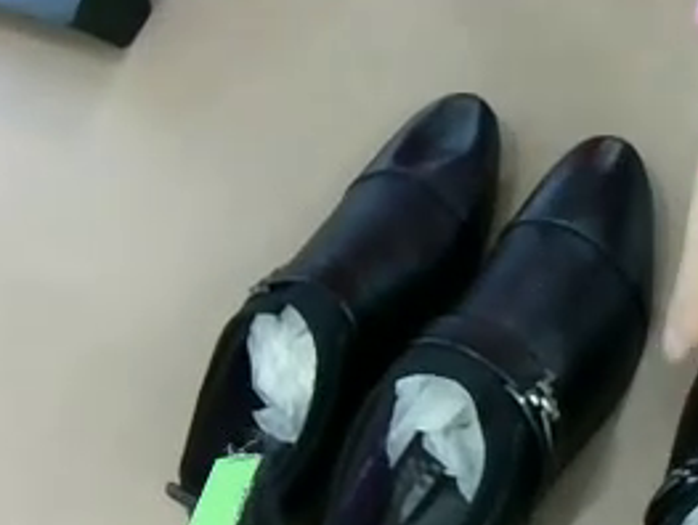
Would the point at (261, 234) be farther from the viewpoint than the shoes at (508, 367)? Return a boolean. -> True
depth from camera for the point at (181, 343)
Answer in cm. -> 58
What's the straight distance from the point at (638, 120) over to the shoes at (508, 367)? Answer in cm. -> 19
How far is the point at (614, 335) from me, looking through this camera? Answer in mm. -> 443
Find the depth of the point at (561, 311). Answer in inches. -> 17
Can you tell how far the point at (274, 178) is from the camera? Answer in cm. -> 60
